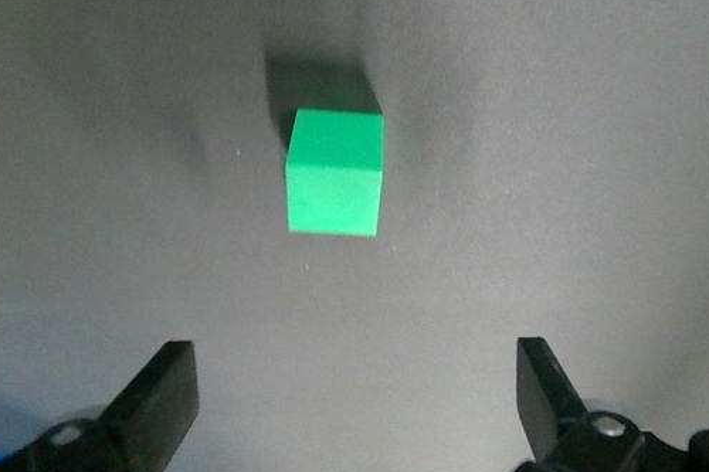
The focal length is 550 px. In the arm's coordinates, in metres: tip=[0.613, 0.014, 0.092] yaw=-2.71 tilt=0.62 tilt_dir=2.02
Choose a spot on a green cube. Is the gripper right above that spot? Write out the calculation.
Green cube: pixel (333, 169)
Going straight down, the gripper lands at: (363, 223)
Gap right in the image ≈ -0.010 m
Gap up in the image ≈ 0.027 m
Image right, in the arm's axes = (cos(yaw), sin(yaw)) = (cos(-2.71), sin(-2.71)) = (-0.908, -0.418)
Image up, in the arm's axes = (-sin(yaw), cos(yaw)) = (0.418, -0.908)
Move = gap right * image right + gap up * image up = -0.010 * (-0.908, -0.418) + 0.027 * (0.418, -0.908) = (0.020, -0.020) m
Goal = tip + move = (0.613, 0.014) + (0.020, -0.020) = (0.633, -0.006) m
Length of the move = sqrt(0.020^2 + (-0.020)^2) = 0.028 m
Lined up (within 0.02 m)? 0.028 >= 0.02, so no
